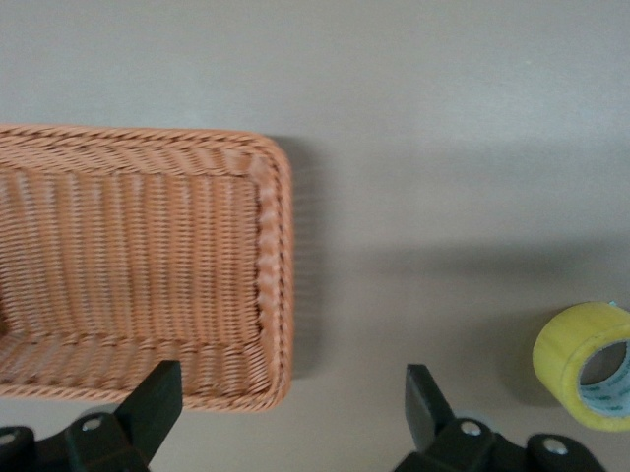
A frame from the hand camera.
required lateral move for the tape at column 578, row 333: Right.
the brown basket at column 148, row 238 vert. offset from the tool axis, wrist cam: Up: 2 in.
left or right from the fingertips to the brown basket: Left.
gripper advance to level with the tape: 7 in.
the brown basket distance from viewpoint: 15 in.
